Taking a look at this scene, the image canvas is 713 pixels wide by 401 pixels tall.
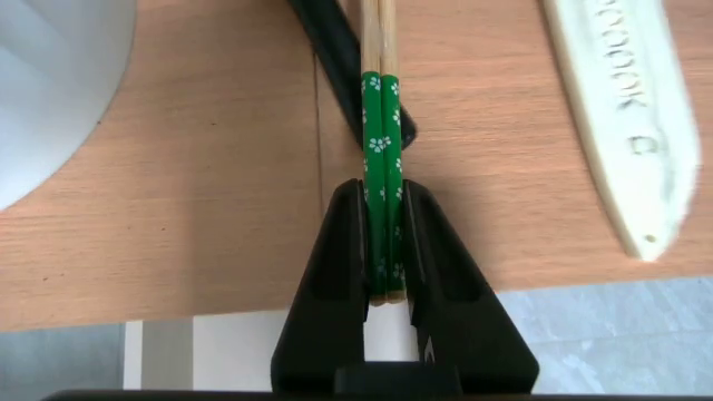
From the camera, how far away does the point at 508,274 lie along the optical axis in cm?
14.4

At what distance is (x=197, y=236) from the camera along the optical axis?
0.481ft

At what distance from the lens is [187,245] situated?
0.146 meters

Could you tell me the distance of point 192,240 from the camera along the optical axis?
14.6 cm

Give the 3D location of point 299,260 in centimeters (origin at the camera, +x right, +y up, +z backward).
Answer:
(-2.2, -2.5, -14.6)

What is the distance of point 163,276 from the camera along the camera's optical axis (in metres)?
0.144

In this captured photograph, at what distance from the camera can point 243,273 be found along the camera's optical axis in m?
0.145

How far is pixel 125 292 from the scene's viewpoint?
0.143m

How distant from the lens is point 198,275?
145mm

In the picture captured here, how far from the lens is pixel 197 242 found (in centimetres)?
14.6
